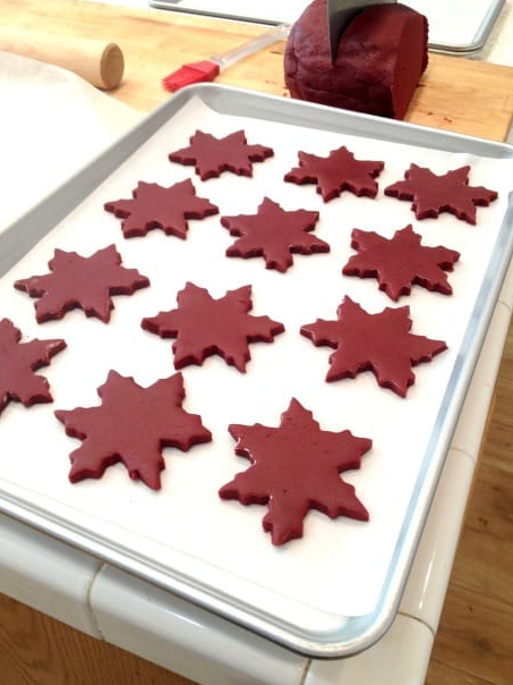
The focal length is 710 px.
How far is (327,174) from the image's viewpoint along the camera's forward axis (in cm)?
90

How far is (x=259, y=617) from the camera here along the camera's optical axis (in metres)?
0.45

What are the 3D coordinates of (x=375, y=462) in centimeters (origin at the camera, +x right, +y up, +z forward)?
(10, -10, 59)

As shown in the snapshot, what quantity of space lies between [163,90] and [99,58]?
0.11 m

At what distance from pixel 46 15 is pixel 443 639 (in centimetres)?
133

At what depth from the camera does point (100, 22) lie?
130cm

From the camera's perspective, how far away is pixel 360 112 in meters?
1.01

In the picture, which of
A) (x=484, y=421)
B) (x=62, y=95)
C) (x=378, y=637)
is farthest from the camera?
(x=62, y=95)

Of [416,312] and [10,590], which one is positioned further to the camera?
[416,312]

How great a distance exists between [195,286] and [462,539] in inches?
35.7

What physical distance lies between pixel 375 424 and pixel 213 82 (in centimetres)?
71

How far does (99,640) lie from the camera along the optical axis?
23.2 inches

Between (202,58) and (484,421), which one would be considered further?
(202,58)

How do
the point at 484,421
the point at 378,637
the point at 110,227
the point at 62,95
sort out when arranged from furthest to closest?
the point at 62,95
the point at 110,227
the point at 484,421
the point at 378,637

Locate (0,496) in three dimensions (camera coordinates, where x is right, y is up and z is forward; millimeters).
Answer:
(-182, -109, 508)

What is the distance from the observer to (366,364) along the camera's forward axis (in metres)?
0.67

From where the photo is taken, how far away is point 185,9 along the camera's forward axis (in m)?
1.33

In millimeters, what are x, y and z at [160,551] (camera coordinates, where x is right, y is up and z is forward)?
(-67, -145, 496)

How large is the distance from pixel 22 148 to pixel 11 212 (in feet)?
0.50

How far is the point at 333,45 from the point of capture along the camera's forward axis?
0.98m

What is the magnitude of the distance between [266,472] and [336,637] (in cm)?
15

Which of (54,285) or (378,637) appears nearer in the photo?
(378,637)

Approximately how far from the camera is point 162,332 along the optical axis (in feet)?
2.30
